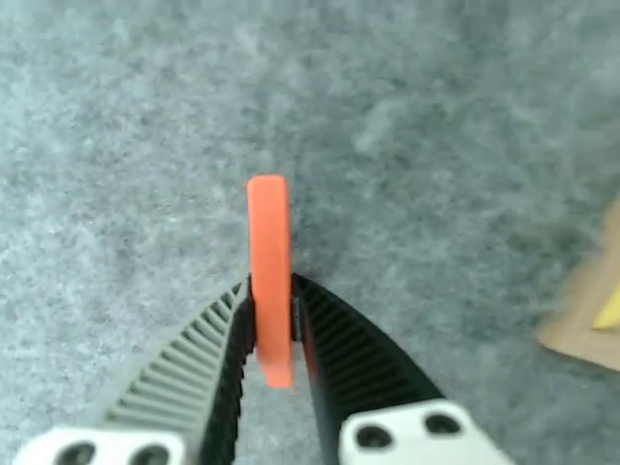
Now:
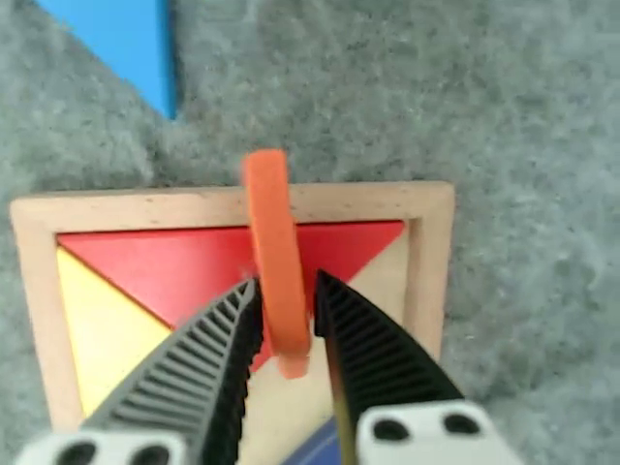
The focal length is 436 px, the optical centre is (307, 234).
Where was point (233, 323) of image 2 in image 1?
on the gripper
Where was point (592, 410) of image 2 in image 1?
out of view
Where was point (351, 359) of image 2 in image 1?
on the gripper
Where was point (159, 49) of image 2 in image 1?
out of view
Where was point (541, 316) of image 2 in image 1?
out of view
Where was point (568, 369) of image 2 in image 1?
out of view
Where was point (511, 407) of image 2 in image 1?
out of view
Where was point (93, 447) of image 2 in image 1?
on the gripper
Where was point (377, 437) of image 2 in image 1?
on the gripper
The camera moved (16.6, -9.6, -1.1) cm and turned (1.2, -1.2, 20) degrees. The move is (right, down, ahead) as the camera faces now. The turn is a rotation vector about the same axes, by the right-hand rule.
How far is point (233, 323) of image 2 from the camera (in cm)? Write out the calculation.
In image 1: it moves with the camera, so can't triangulate
Depth by eye ≈ 10.5 cm
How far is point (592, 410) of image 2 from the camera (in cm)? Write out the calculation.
In image 1: out of view, so can't triangulate
Depth by eye ≈ 16.6 cm
